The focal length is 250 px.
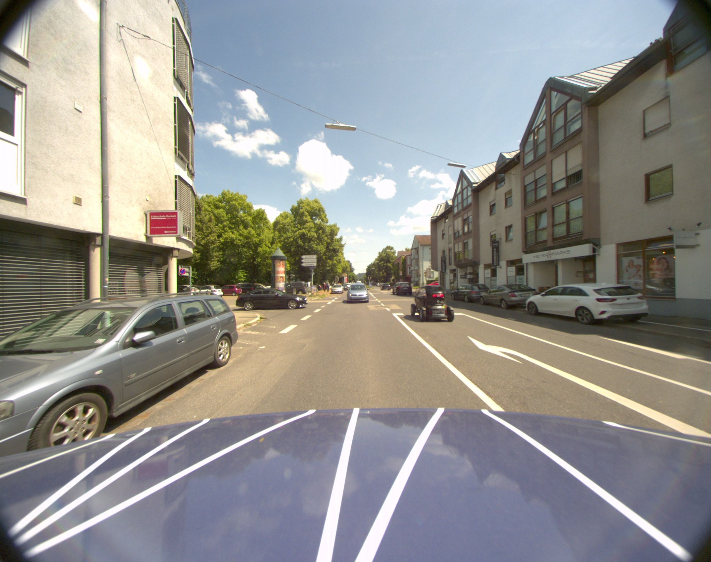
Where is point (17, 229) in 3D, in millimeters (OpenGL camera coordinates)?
(-6857, 1096, -5040)

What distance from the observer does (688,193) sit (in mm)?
9486

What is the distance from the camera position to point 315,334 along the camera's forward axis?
8385mm

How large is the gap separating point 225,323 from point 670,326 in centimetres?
1475

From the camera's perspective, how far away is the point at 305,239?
119ft

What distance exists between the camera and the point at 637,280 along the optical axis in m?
11.5

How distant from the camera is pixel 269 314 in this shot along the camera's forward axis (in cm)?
1465

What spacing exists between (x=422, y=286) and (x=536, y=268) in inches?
1652

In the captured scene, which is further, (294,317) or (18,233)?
(294,317)

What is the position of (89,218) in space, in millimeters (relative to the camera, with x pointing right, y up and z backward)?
(-6520, 1577, -6084)

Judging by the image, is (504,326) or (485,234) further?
(485,234)

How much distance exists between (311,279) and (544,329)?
108ft

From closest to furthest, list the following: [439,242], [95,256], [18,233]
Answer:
[18,233] → [95,256] → [439,242]

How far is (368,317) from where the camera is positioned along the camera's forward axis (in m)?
12.5

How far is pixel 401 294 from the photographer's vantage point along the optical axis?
1172 inches

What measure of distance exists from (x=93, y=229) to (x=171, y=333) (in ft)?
16.2

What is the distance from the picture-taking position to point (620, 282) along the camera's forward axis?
39.8ft

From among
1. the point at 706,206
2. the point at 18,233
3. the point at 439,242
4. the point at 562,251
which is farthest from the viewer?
the point at 439,242

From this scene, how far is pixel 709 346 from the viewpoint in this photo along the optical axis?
649 centimetres

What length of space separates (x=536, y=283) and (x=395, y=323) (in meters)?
13.1

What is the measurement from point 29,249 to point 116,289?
7.06ft

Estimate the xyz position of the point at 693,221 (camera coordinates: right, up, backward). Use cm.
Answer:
(1261, 234, -935)

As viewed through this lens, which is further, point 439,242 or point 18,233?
point 439,242
